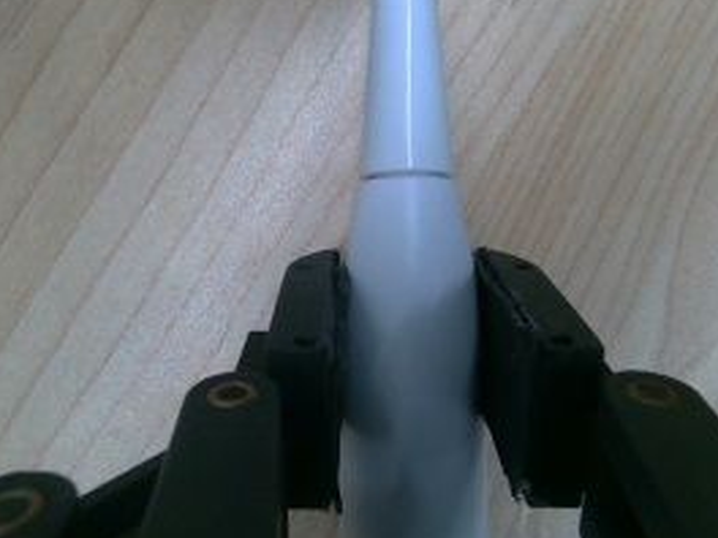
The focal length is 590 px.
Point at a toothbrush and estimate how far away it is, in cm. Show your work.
Location: (414, 490)
Opposite edges: (349, 266), (471, 266)
Span in the image = 471 − 349 = 122 px
Actual span ≈ 1.8 cm
Depth = focal length × actual span / span in the image = 590 × 1.8 / 122 = 8.7 cm
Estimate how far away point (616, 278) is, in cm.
11.2
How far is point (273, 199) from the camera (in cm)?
11.2
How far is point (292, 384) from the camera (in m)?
0.072
